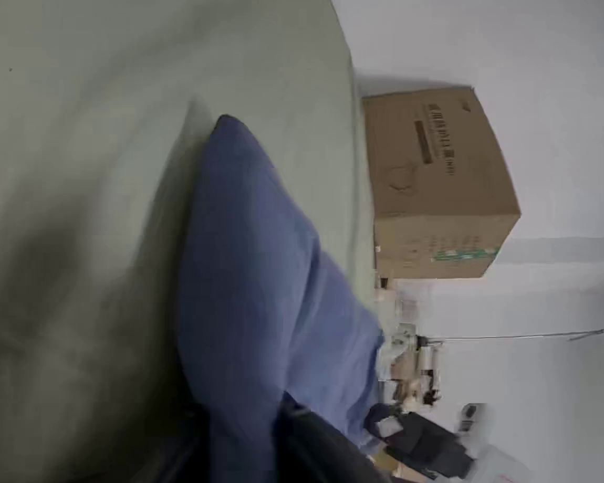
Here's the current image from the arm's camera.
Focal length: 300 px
the camera and the spot at 165,14 more than 3 cm apart? Reply YES or NO.
YES
What distance is the spot at 435,323 from the camera at? (in centimetres) A rough figure will do.
Around 273 cm
Depth estimate for the spot at 497,292, please. (in centimetres) A rough figure will do.
Around 251 cm
Estimate depth: the spot at 345,22. (in centimetres) A rough figure will do.
Around 89 cm
